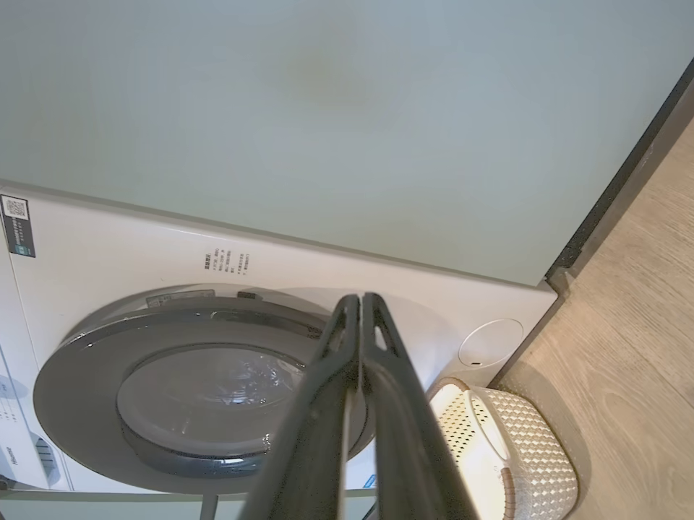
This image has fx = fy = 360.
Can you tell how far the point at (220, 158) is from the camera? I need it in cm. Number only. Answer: 33.7
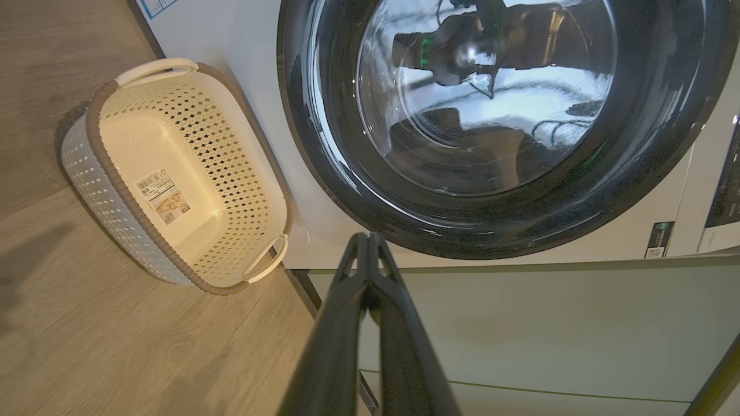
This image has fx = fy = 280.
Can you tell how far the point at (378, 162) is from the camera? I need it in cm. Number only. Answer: 43.2
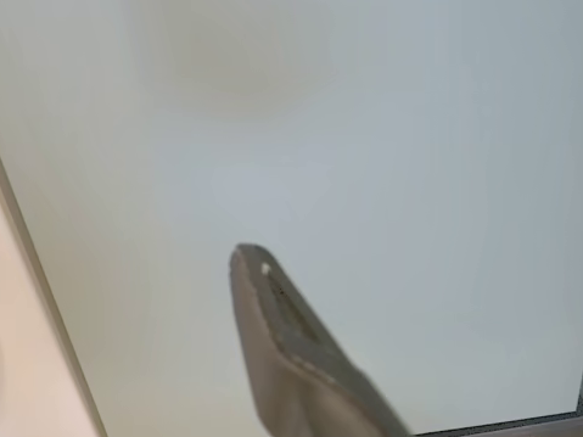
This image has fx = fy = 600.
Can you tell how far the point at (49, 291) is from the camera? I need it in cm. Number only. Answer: 44.6
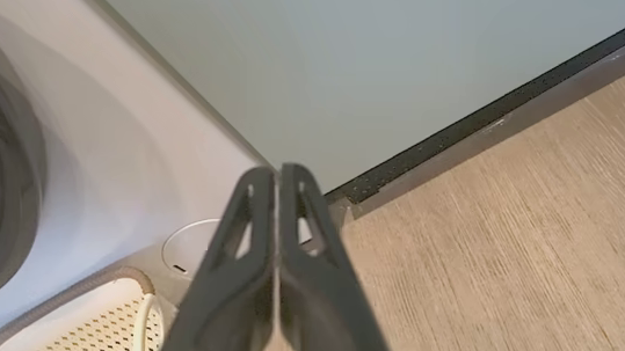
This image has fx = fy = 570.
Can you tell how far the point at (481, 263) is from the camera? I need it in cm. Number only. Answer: 55.8
